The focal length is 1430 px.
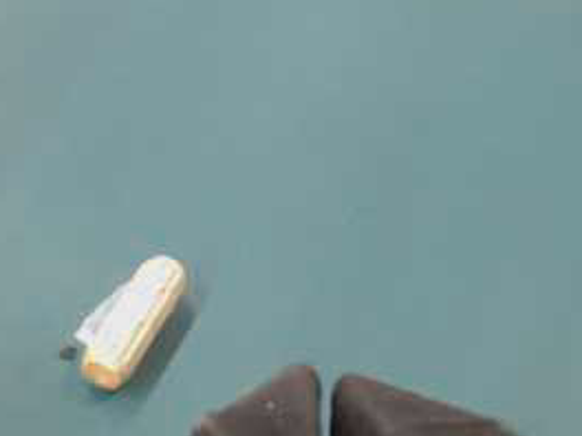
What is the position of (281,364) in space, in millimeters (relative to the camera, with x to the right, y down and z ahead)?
(-2, 23, 223)

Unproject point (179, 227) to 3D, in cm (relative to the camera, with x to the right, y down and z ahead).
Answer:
(-1.8, 0.2, 23.4)

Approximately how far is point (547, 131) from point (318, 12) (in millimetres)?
48

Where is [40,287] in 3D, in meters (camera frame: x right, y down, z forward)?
(-0.038, 0.011, 0.219)

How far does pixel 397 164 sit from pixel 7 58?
71 millimetres

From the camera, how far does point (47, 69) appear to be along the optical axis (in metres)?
0.247

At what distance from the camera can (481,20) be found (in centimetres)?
28.9

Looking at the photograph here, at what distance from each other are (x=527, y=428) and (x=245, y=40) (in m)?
0.088

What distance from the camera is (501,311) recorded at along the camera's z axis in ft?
0.799

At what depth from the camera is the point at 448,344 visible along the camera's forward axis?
0.236m

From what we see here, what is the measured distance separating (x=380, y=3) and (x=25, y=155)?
0.274ft

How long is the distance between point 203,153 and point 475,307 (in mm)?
53

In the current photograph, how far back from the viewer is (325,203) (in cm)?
24.7

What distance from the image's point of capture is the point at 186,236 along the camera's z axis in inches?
9.19

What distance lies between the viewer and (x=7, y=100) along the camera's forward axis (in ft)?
0.789

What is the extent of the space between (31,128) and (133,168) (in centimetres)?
1.8

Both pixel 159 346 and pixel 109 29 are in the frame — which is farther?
pixel 109 29

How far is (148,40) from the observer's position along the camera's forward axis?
0.848ft

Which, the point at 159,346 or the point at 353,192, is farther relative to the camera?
the point at 353,192

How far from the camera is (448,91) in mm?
273
